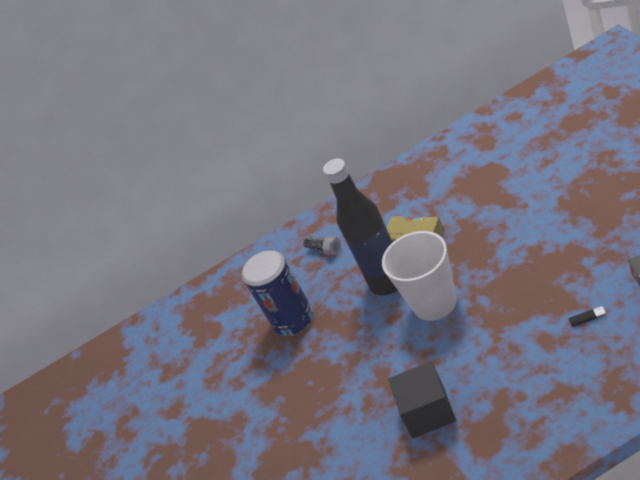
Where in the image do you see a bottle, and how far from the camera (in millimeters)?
[361, 227], 1379 millimeters

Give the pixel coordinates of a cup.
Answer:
(415, 262)

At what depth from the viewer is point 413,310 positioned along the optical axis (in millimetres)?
1407

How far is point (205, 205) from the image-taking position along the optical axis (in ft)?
6.013

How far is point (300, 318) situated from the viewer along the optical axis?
1463 mm

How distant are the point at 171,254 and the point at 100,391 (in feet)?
1.246

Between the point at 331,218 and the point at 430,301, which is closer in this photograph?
the point at 430,301

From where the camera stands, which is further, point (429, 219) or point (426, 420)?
point (429, 219)

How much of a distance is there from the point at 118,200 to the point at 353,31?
50.5cm

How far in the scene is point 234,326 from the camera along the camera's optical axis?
154.1cm

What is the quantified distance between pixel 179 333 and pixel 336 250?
0.911ft

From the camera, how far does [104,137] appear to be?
5.523 feet

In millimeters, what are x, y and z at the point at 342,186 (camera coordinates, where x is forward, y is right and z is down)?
(1348, 30, -72)

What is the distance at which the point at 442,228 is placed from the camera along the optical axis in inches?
59.63

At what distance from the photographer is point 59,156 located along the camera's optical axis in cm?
167.0

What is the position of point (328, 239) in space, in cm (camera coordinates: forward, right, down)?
(155.4, 1.3, -0.1)

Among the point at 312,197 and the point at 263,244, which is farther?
the point at 312,197

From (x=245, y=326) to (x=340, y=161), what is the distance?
33.3cm

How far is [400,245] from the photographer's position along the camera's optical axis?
4.580 feet
